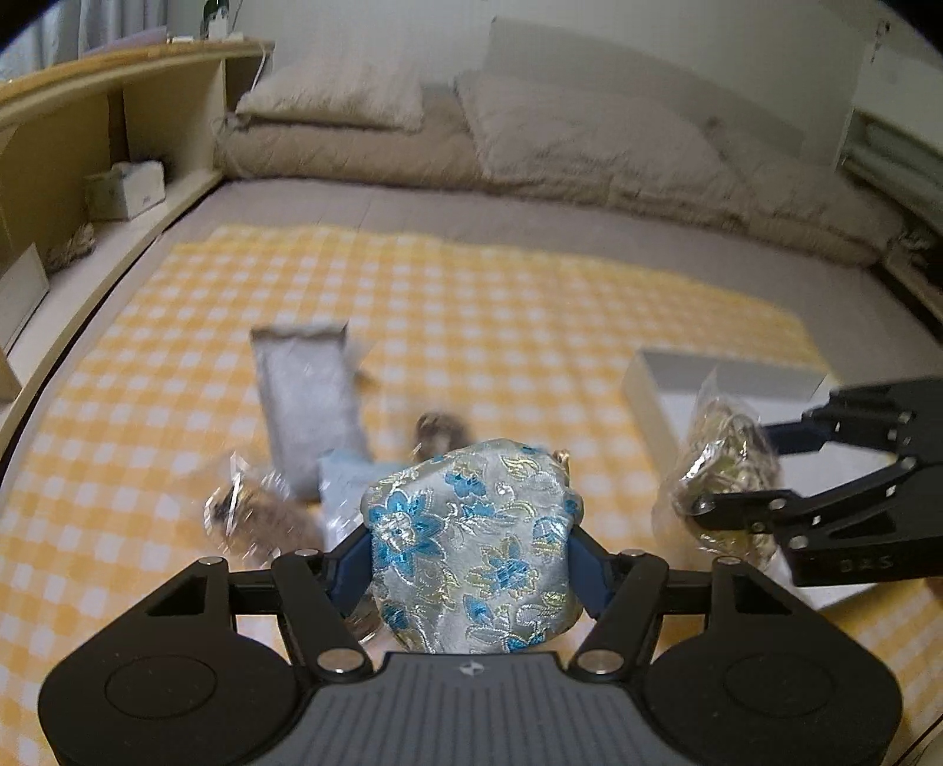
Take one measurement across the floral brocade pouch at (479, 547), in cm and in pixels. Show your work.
Real size ≈ 6.1 cm
Edges: (373, 560), (568, 538)
Apparent size = √((568 - 373)² + (560 - 538)²) = 196 px
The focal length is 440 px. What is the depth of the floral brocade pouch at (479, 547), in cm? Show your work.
Distance from the camera = focal length · real size / apparent size = 440 · 6.1 / 196 = 13.7 cm
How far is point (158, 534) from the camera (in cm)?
22.8
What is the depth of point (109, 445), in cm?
25.8
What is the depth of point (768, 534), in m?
0.162
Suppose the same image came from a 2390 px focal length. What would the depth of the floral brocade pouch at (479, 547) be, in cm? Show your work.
Distance from the camera = focal length · real size / apparent size = 2390 · 6.1 / 196 = 74.4 cm
